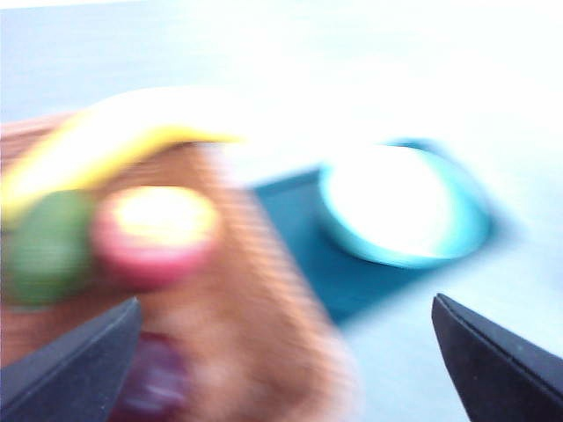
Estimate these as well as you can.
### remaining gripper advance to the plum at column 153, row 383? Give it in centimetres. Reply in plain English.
Along where the gripper points, the separation between its tips and the plum at column 153, row 383 is 6.1 centimetres.

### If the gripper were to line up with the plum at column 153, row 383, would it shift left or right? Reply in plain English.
The lateral correction needed for the plum at column 153, row 383 is to the left.

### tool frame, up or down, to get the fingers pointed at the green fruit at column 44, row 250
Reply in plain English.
In the gripper frame, the vertical direction toward the green fruit at column 44, row 250 is down.

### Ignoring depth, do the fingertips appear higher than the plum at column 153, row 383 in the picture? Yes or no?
Yes.

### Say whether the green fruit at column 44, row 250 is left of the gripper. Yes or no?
Yes.

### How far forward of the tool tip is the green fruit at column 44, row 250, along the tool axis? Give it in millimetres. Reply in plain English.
Depth-wise, along the approach, the green fruit at column 44, row 250 lies in front of the fingers by 119 millimetres.

